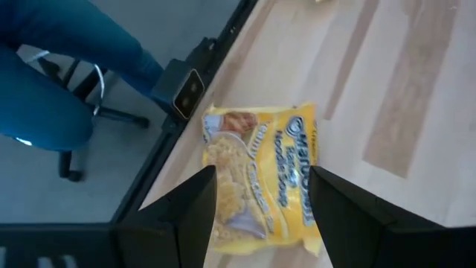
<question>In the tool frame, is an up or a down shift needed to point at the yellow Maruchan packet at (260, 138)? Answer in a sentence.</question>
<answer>In the gripper's own frame, the vertical direction toward the yellow Maruchan packet at (260, 138) is down.</answer>
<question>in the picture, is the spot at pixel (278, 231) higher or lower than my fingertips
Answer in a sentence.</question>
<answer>In the picture, the spot at pixel (278, 231) appears lower than the fingertips.</answer>
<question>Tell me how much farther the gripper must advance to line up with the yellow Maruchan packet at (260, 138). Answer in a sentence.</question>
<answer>Along where the gripper points, the separation between its tips and the yellow Maruchan packet at (260, 138) is 116 mm.</answer>
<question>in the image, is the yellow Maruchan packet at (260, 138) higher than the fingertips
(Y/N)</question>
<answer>Y.</answer>
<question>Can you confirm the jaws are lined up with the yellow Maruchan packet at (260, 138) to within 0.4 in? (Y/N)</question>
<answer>N</answer>
